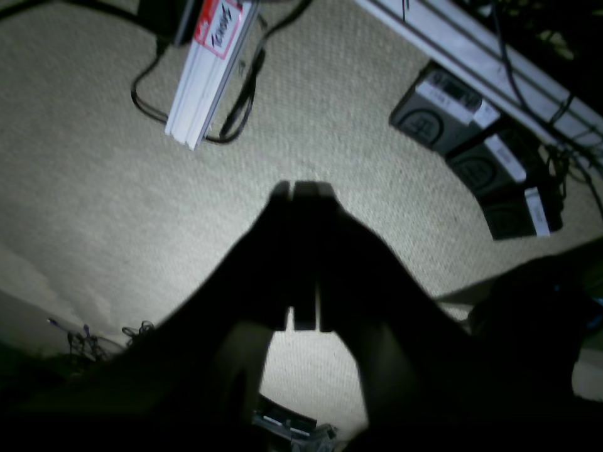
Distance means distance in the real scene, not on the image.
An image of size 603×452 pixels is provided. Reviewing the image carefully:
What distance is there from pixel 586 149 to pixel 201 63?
541 millimetres

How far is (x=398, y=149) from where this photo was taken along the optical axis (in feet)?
1.906

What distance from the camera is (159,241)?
87.8 cm

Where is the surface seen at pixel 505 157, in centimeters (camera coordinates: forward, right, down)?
(49.4, 29.9, -10.1)

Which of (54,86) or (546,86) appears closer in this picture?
(546,86)

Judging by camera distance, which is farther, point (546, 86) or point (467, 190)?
point (467, 190)

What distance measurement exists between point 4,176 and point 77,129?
1.029ft

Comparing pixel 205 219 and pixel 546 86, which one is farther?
pixel 205 219

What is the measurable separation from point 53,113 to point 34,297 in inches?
31.92

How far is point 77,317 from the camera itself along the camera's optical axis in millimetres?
1241

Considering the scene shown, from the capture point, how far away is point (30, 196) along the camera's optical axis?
0.882 m

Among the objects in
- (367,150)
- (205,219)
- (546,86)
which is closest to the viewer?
(546,86)

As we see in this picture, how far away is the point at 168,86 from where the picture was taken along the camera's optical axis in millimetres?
614

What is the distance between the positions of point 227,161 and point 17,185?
59.0cm

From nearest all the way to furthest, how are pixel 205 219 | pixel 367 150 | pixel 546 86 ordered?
1. pixel 546 86
2. pixel 367 150
3. pixel 205 219

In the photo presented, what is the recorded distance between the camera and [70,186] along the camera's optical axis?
2.710 feet

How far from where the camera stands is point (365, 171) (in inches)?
24.48

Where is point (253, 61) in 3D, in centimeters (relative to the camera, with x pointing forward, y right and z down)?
(54.1, -7.4, -25.7)

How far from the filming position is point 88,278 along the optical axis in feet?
3.476

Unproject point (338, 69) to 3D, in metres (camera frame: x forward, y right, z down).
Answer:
(0.519, 0.057, -0.237)

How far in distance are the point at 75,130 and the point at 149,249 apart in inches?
12.81

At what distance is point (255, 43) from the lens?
522 millimetres

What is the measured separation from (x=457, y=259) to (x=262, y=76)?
51.8 cm
